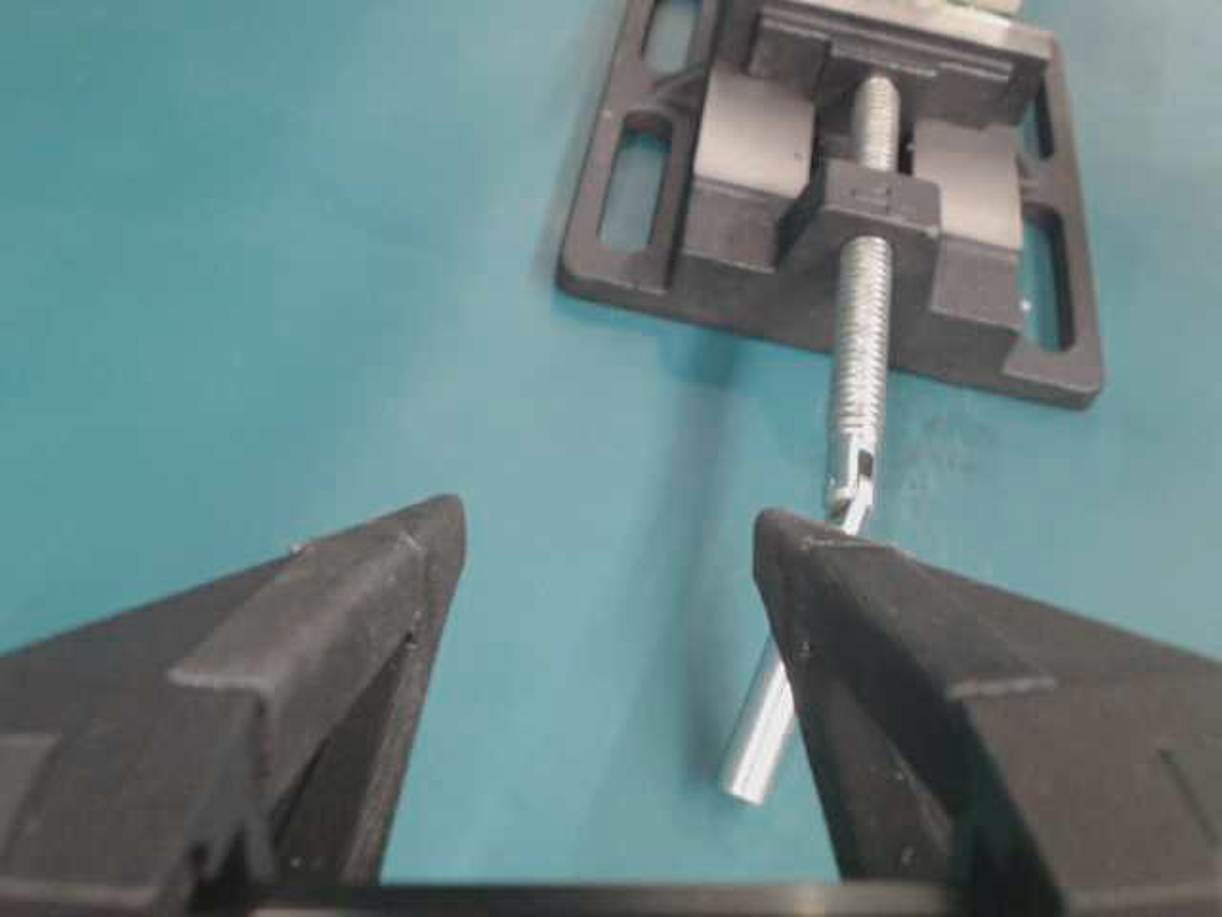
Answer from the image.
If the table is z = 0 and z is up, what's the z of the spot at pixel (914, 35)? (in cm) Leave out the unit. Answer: 5.1
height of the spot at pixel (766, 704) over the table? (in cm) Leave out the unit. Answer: 2.0
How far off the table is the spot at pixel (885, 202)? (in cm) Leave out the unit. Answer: 5.3
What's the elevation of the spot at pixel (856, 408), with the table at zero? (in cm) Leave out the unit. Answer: 4.7
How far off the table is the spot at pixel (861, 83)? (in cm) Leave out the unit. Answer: 3.9
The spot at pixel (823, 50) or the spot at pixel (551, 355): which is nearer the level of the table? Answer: spot at pixel (551, 355)
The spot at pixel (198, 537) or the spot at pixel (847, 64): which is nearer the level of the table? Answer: spot at pixel (198, 537)
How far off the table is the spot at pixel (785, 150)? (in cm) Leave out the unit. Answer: 2.8
